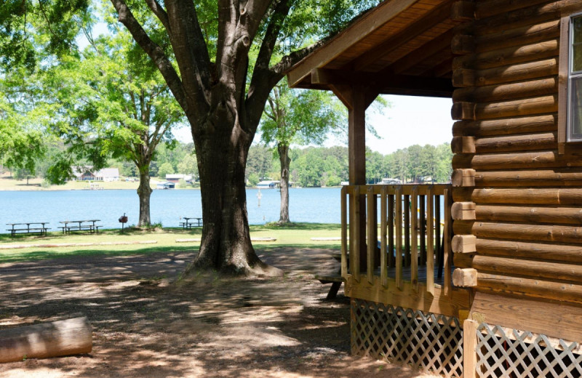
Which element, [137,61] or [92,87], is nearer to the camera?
[137,61]

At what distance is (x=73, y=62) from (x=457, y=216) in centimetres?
2974

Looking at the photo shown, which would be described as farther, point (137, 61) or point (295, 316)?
point (137, 61)

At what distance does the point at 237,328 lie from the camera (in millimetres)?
10117

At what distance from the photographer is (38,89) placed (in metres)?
33.2

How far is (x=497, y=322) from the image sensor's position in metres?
6.59

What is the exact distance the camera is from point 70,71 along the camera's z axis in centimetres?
3206

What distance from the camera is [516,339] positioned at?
6348mm

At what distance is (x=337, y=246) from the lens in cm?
2377

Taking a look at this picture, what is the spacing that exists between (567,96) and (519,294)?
2083mm

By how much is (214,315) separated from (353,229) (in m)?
3.86

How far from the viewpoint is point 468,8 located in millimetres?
6781

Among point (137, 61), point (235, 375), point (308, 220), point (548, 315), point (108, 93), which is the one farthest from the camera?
point (308, 220)

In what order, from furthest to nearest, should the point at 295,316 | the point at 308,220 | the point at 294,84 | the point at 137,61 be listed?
the point at 308,220 > the point at 137,61 > the point at 295,316 > the point at 294,84

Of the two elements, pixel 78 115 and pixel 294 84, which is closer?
pixel 294 84

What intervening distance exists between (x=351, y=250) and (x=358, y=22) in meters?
3.15

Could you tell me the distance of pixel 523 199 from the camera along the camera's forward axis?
6.32m

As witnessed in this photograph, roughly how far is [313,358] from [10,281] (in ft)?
34.5

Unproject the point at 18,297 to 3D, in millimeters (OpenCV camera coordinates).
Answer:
(-6020, 2403, 13383)

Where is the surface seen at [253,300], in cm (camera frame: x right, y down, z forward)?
(-78, 233, 1262)

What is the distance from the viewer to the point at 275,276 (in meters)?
15.6

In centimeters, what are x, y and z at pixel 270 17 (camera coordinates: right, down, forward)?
(-57, -486, 1717)

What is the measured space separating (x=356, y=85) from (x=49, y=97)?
93.7 feet
